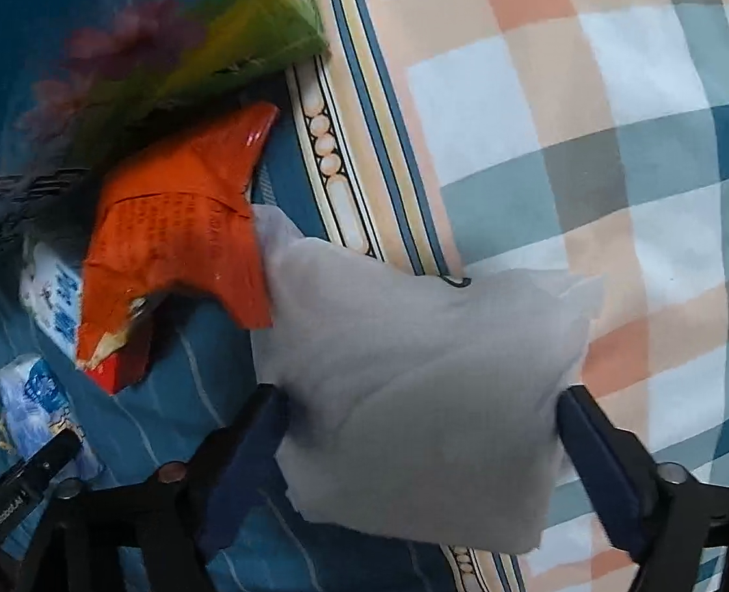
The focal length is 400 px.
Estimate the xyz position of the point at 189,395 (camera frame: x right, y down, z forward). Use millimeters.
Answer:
(-87, 48, 180)

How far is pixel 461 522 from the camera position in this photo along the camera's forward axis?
123 mm

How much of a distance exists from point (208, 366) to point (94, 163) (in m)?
0.103

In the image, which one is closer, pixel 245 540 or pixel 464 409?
pixel 464 409

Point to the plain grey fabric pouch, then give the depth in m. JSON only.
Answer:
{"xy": [424, 394], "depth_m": 0.119}

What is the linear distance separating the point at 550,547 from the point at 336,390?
6.10 inches

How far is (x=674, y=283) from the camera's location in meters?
0.120

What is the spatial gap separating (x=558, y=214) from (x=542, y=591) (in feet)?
0.723

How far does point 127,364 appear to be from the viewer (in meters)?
0.161

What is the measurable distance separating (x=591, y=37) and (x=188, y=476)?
17.3 centimetres

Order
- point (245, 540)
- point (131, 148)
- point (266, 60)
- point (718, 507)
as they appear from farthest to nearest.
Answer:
point (245, 540) → point (131, 148) → point (266, 60) → point (718, 507)

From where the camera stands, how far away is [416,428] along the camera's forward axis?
0.120 m

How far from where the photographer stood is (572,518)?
160 mm

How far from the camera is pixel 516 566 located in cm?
17.4

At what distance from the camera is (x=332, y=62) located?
0.408 feet

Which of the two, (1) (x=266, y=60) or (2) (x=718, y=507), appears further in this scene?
(1) (x=266, y=60)

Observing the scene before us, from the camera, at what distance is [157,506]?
0.063m

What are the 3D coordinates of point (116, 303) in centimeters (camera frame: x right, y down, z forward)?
(-8.5, 0.3, 11.8)
